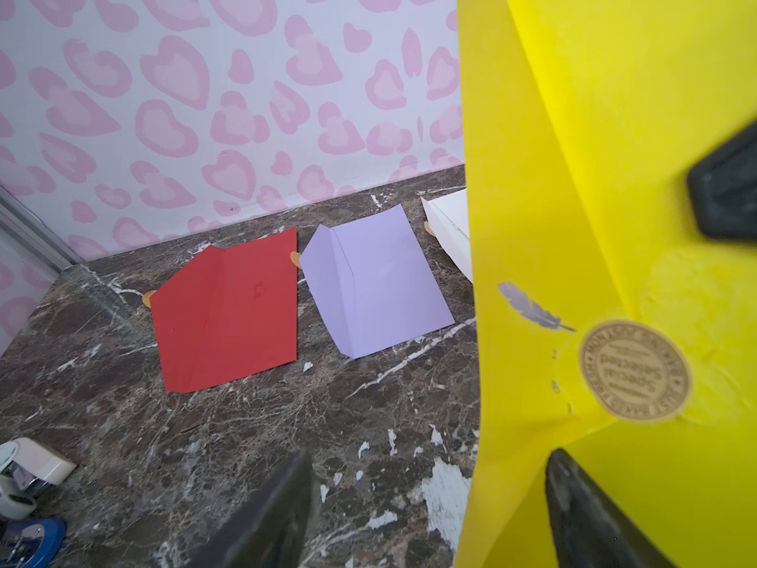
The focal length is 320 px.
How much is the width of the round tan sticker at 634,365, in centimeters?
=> About 2 cm across.
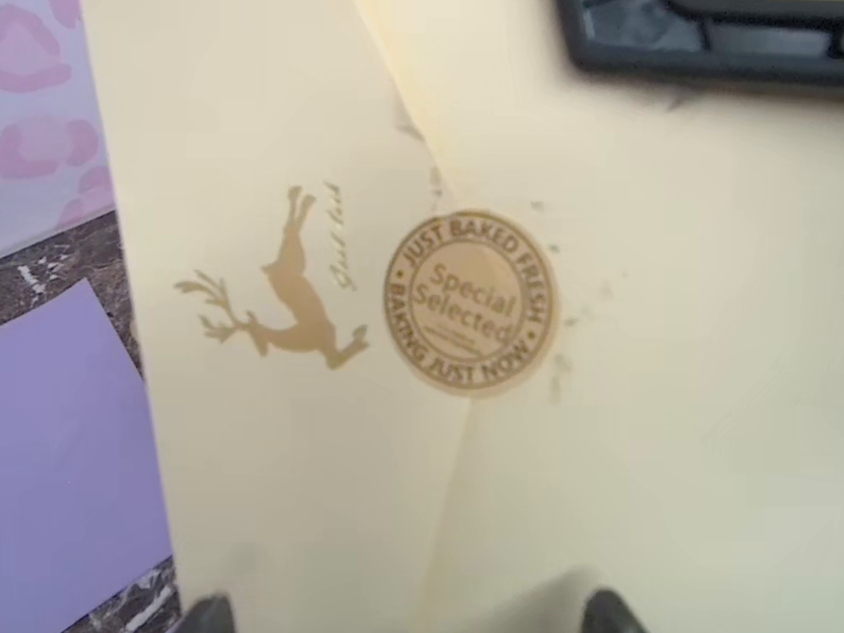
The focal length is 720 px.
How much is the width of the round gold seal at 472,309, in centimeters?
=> About 2 cm across.
